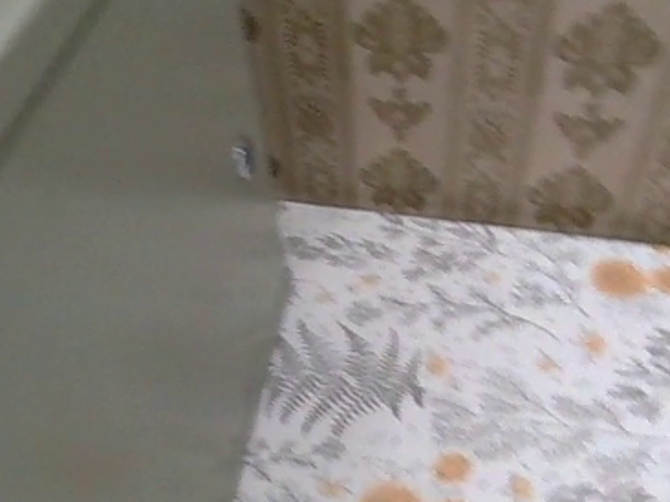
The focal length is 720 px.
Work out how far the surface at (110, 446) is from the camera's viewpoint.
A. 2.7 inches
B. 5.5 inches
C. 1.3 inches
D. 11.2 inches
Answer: D. 11.2 inches
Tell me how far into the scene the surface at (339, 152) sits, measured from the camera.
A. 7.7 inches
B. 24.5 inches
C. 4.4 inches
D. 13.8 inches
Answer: B. 24.5 inches
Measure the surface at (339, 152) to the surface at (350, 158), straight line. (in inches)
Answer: 0.4 inches.
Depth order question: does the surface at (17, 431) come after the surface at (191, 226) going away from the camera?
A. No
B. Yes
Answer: A. No
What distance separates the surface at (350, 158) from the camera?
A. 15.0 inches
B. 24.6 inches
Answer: B. 24.6 inches
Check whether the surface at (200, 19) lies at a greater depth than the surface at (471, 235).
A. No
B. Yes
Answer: A. No
